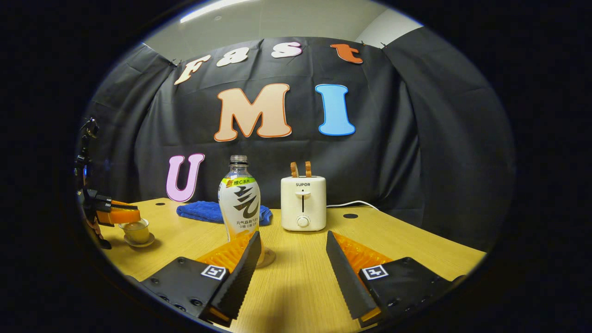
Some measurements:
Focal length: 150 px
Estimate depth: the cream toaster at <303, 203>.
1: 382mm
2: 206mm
1

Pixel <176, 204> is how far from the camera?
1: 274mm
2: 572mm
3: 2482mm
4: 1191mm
2

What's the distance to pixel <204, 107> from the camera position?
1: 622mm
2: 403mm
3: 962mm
1

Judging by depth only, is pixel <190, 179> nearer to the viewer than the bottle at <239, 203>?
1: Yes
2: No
2

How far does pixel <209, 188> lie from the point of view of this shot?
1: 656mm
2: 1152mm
1

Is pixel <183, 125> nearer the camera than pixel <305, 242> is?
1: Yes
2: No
2

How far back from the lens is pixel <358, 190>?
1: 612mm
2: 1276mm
1

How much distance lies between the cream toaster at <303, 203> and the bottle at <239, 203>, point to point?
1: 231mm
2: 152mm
1

